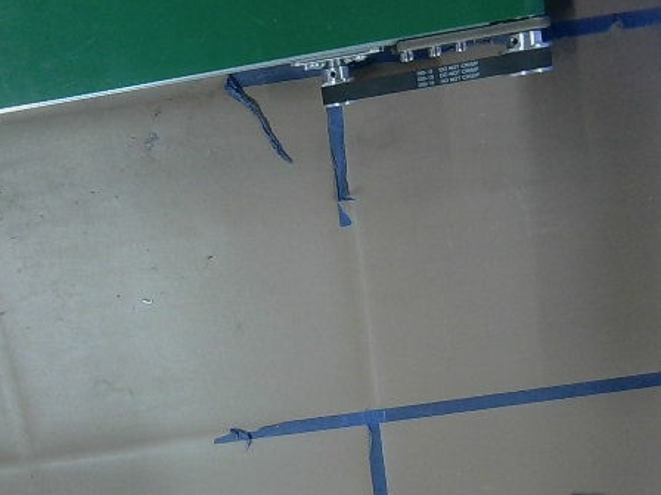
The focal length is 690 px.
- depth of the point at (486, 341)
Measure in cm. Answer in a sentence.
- The camera is 47.2 centimetres from the point at (486, 341).
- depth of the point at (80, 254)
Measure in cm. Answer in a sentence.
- The camera is 45.1 centimetres from the point at (80, 254).
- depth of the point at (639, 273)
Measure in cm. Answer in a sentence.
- The camera is 46.5 centimetres from the point at (639, 273).
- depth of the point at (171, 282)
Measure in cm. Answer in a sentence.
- The camera is 45.7 centimetres from the point at (171, 282).
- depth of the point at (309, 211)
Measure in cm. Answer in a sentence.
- The camera is 45.0 centimetres from the point at (309, 211).
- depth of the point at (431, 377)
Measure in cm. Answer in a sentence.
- The camera is 47.7 centimetres from the point at (431, 377).
